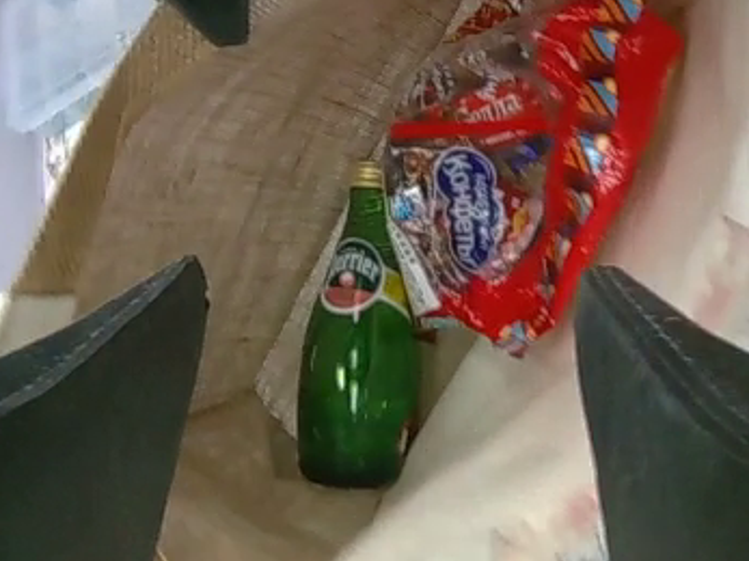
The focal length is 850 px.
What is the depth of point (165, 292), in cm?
12.8
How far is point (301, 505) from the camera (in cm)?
45.1
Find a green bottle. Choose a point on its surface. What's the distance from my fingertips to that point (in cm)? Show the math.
Where the fingertips would meet: pixel (394, 289), depth: about 14.9 cm
Green bottle: pixel (357, 357), depth: about 48.3 cm
Ahead = object depth - fingertip depth = 48.3 - 14.9 = 33.4 cm
Right of the fingertips: about -3.6 cm
Down from the fingertips: about 8.1 cm
Distance = sqrt(ahead^2 + right^2 + down^2) = sqrt(33.4^2 + (-3.6)^2 + 8.1^2) = 34.6 cm
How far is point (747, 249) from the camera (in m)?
0.26
